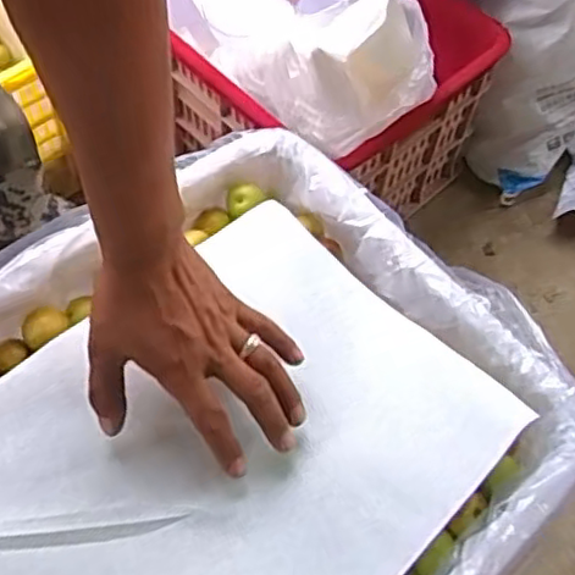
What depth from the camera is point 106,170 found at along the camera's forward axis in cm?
44.9

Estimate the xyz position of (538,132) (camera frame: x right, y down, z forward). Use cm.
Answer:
(39.1, -24.2, 114.9)

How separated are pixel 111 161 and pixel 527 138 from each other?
2.877ft

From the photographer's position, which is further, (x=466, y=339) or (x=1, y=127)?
(x=1, y=127)

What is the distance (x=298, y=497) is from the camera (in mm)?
529

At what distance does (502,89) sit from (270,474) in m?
0.80

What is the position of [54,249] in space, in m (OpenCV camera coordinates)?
(-0.174, -0.030, 0.575)

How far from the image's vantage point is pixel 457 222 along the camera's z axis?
120.5cm

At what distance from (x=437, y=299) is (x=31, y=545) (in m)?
0.32

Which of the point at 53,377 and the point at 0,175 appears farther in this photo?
the point at 0,175

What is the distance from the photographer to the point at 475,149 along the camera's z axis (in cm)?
121.4

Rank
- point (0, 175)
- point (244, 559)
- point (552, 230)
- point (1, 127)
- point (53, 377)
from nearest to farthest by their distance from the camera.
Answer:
point (244, 559) < point (53, 377) < point (1, 127) < point (0, 175) < point (552, 230)

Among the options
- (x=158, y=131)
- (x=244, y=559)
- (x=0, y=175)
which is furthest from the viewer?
(x=0, y=175)

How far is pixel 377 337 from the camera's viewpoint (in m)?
0.59

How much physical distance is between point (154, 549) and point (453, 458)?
203 mm

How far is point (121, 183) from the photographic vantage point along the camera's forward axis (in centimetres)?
45.3

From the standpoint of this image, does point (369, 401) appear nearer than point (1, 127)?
Yes

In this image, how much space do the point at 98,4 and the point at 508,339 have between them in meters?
0.37

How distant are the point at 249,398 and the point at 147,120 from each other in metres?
0.19

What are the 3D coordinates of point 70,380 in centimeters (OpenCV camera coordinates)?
(-15.2, 6.3, 55.1)

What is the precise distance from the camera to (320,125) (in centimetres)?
88.5

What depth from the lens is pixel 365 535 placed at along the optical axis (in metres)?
0.51

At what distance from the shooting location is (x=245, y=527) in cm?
51.4
